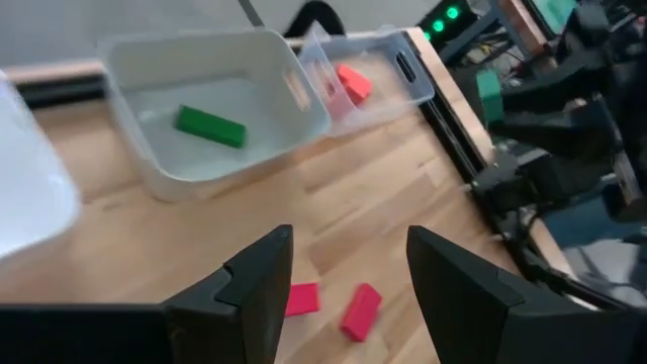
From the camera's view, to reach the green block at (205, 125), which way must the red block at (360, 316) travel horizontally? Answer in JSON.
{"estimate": "left"}

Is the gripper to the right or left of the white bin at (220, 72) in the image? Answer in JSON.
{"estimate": "right"}

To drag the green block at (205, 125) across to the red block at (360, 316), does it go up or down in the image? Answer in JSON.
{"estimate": "down"}

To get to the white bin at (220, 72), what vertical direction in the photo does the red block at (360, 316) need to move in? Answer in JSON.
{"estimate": "up"}

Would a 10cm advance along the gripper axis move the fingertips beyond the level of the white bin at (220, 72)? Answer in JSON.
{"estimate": false}

